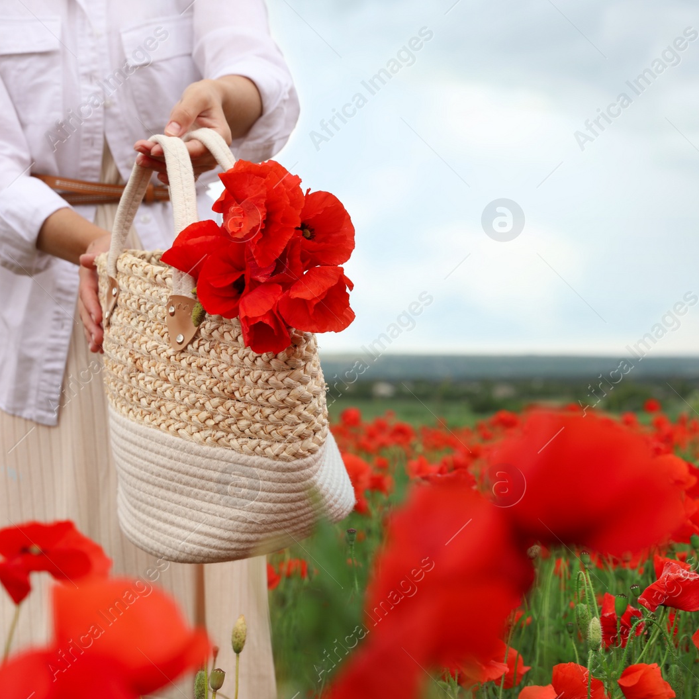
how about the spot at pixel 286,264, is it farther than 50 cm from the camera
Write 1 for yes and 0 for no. 1
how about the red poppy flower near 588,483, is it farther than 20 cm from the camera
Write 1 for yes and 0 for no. 1
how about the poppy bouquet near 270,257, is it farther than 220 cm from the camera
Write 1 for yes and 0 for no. 0
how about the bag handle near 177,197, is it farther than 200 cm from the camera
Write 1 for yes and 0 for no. 0
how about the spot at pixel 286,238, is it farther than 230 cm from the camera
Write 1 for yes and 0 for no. 0
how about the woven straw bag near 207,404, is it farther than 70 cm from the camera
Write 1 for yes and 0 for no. 1
